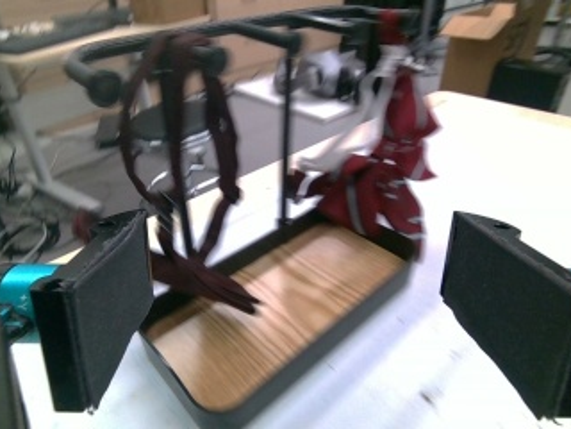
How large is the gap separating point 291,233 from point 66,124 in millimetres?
2257

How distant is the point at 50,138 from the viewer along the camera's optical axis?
6.985 ft

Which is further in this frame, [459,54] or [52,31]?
[459,54]

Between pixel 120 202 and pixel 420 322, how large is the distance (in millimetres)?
1519

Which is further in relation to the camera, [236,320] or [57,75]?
[57,75]

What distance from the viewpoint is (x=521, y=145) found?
1.715 ft

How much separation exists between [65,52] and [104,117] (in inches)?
47.86

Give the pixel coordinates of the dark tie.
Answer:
[197, 269]

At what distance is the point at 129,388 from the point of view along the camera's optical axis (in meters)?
0.234

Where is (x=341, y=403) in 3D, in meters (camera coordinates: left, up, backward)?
(-0.033, -0.111, -0.230)

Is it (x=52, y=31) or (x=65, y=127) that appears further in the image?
(x=65, y=127)

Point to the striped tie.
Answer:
[380, 174]

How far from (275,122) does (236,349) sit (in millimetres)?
2282

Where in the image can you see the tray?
(300, 295)

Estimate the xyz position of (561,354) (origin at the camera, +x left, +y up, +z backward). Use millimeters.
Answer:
(-47, -24, -69)

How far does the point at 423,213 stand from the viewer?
0.394 metres

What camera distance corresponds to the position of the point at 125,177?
5.746ft

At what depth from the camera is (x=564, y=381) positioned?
6.9 centimetres

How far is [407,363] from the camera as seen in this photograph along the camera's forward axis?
0.254 m

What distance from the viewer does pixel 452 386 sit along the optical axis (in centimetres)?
24.1
